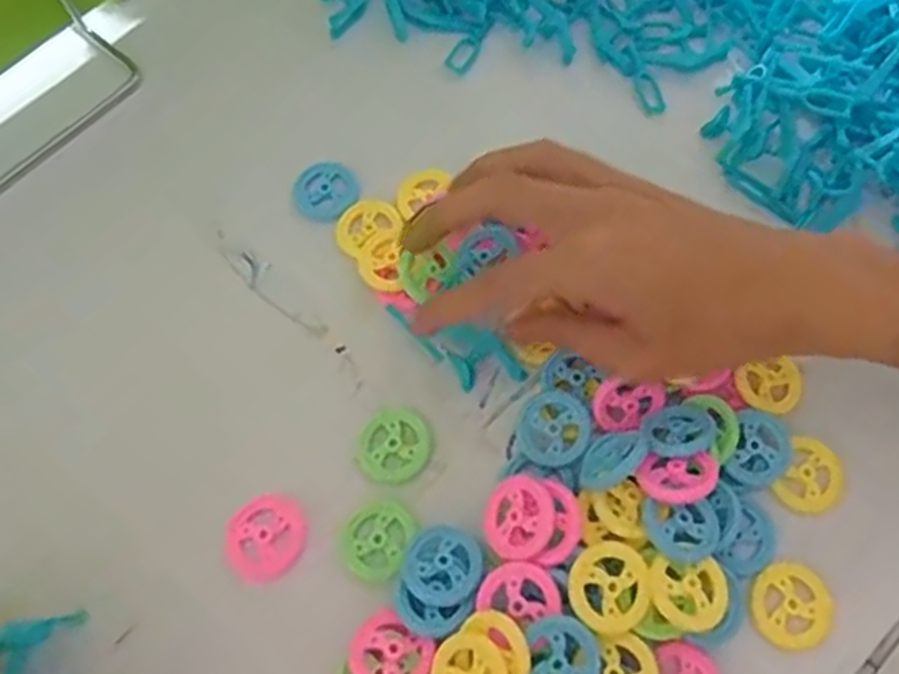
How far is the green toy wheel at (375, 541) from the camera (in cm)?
31.9
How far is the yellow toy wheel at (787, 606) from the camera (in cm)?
31.1
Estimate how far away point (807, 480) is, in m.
0.331
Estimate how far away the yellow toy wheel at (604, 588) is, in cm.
29.5
